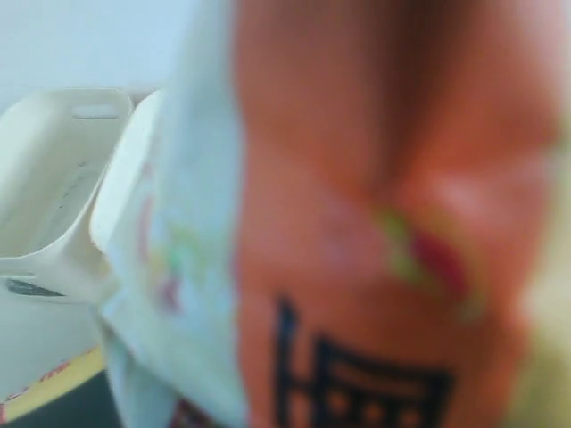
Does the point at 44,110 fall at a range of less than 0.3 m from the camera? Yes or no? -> No.
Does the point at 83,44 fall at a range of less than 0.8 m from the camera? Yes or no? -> Yes.
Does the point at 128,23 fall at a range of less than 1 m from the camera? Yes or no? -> Yes.
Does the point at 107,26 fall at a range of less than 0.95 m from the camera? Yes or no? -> Yes.
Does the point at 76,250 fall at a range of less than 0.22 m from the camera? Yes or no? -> No.
